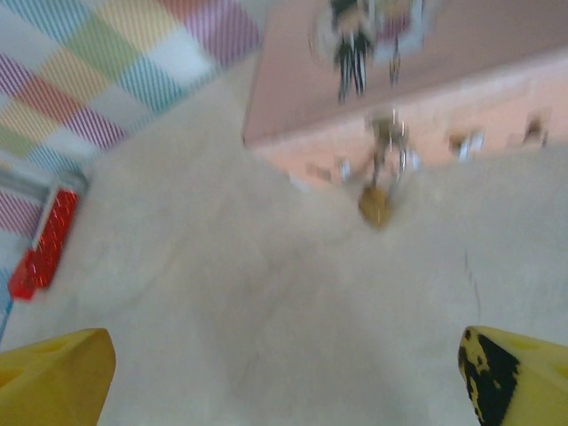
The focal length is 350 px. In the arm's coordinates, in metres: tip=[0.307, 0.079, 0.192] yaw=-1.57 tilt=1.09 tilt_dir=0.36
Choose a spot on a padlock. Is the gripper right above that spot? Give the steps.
Padlock: at (374, 206)
Where the gripper would land: (442, 382)
Offset right in the picture ≈ -0.016 m
Offset up in the picture ≈ 0.124 m
Picture right, in the arm's axes = (cos(yaw), sin(yaw)) = (cos(-1.57), sin(-1.57)) = (0.001, -1.000)
Picture up, in the arm's axes = (-sin(yaw), cos(yaw)) = (1.000, 0.001)
Move = offset right * picture right + offset up * picture up = -0.016 * (0.001, -1.000) + 0.124 * (1.000, 0.001) = (0.124, 0.016) m
Target = tip + move = (0.307, 0.079) + (0.124, 0.016) = (0.431, 0.095) m
Length of the move = sqrt(0.124^2 + 0.016^2) = 0.125 m
Lined up (within 0.02 m)? 0.125 >= 0.02, so no
